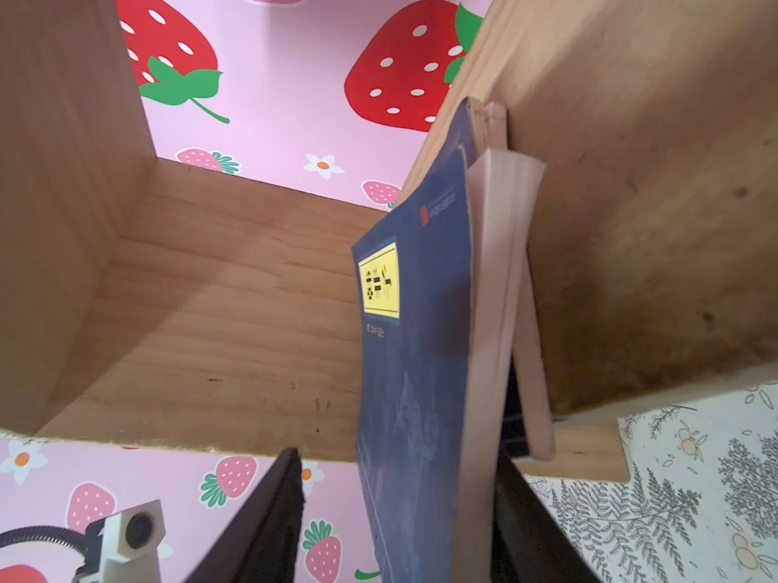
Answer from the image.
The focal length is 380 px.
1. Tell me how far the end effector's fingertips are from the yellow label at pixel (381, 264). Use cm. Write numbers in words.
eight centimetres
